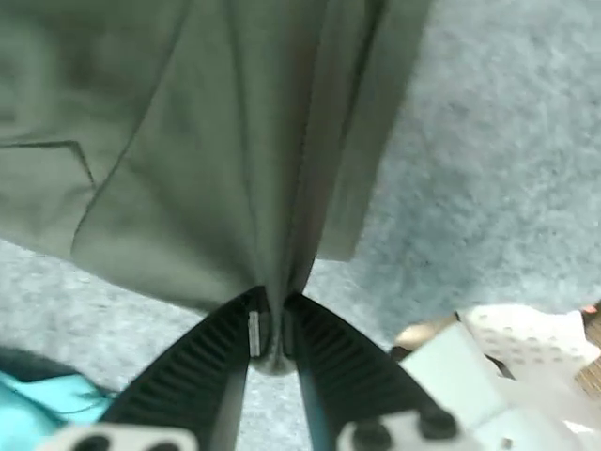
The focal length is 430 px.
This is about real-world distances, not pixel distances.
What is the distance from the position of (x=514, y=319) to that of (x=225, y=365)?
12.1cm

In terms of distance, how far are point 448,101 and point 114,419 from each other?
124 mm

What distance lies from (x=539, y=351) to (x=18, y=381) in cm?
20.7

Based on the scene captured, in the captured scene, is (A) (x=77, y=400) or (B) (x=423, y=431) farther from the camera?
(A) (x=77, y=400)

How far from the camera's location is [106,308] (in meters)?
0.170

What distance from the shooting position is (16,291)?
6.47 inches

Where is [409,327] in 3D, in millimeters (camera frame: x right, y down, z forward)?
(47, 43, 170)

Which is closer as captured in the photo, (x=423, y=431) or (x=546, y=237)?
(x=423, y=431)

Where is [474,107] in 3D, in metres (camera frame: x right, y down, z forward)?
(0.058, -0.036, 0.136)

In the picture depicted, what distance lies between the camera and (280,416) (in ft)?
0.644

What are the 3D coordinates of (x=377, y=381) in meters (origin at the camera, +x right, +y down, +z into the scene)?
(0.018, 0.034, 0.089)

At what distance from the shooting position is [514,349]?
16.7 cm

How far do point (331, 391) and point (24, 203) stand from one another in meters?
0.115

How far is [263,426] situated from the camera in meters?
0.198

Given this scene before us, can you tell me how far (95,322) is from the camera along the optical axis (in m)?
0.172

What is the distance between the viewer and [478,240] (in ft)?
0.515

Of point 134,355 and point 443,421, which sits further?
point 134,355

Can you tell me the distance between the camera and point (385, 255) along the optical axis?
160 millimetres

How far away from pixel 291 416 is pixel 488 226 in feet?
0.395

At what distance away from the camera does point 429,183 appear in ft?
0.487
